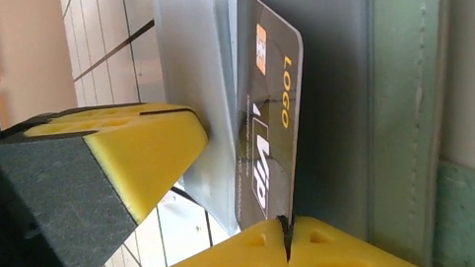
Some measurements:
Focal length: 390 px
1. Along the tool's up/down axis, how far is the black VIP card @ x=268, y=42 from the gripper's pointing line? Answer in a sentence.
It's 4.2 centimetres up.
2. How much does the wrist need to advance for the fingertips to be even with the black VIP card @ x=268, y=42? Tell me briefly.
Approximately 2.3 centimetres.
3. Which way, and how far, should the hand shift sideways to be centered on the black VIP card @ x=268, y=42? Tell me briefly.
0.5 centimetres to the left or so.
